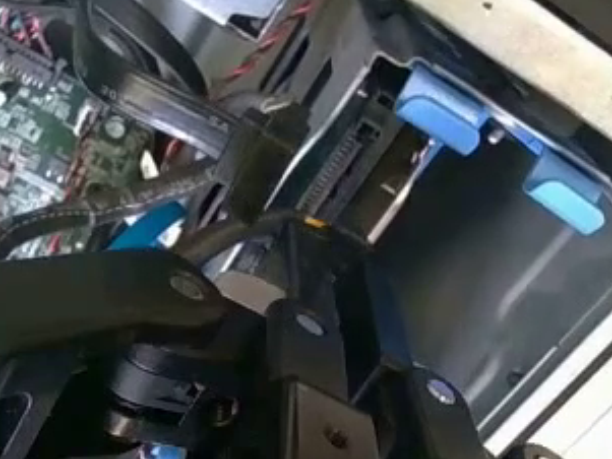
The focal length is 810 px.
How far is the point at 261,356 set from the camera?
11.1 centimetres

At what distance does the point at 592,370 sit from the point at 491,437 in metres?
0.027

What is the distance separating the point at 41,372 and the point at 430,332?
6.18 inches

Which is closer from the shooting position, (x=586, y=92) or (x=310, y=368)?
(x=310, y=368)

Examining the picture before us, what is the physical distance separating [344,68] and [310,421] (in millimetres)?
90

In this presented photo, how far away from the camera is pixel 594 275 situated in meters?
0.178

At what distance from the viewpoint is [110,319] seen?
0.097 meters

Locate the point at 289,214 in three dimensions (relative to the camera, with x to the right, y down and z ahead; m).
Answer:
(-0.003, -0.003, 0.162)

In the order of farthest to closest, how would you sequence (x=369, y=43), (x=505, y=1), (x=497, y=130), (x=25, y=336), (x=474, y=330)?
(x=474, y=330)
(x=497, y=130)
(x=369, y=43)
(x=505, y=1)
(x=25, y=336)

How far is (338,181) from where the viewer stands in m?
0.166

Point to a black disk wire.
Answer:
(90, 210)

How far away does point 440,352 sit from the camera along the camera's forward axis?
222 mm

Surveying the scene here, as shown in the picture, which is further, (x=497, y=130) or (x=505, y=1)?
(x=497, y=130)

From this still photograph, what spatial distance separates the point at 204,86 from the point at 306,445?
0.136 m

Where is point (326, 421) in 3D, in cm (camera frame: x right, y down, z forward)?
(0.2, 2.3, 9.6)

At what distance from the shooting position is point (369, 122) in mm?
160

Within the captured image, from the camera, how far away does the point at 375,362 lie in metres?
0.126

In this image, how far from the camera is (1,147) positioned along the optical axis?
0.982 feet
